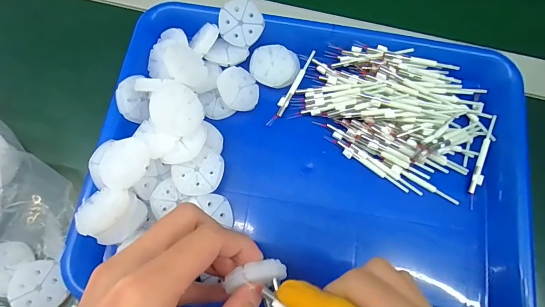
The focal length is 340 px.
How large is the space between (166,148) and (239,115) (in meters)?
0.07

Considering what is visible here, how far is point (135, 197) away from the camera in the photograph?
0.25 meters

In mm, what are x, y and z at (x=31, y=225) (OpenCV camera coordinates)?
(-191, 57, 272)

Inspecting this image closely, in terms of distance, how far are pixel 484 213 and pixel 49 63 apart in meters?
0.44

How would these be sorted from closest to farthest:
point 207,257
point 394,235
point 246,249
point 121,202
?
point 207,257
point 246,249
point 121,202
point 394,235

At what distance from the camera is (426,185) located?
0.921ft

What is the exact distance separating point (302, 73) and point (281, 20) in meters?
0.05

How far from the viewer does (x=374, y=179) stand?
0.926 feet

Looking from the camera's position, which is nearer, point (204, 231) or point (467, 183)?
point (204, 231)

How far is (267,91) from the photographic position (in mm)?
302

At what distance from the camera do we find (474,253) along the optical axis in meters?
0.27

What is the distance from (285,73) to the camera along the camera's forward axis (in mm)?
297

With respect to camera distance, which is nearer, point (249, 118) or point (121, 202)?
point (121, 202)

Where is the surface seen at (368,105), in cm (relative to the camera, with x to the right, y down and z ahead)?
(8.0, -4.0, 28.4)

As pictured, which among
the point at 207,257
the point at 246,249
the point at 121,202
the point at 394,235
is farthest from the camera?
the point at 394,235

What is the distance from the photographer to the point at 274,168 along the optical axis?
0.939 ft

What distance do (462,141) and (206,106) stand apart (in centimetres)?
21.5

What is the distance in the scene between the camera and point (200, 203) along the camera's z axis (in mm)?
260

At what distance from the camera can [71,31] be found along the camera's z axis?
37.7cm

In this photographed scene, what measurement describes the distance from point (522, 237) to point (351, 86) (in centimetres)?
17.2

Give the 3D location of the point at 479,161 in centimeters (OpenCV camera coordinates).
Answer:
(17.3, 0.7, 28.6)

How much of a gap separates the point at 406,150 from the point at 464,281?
11.0 centimetres

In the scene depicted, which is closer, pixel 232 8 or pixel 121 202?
pixel 121 202
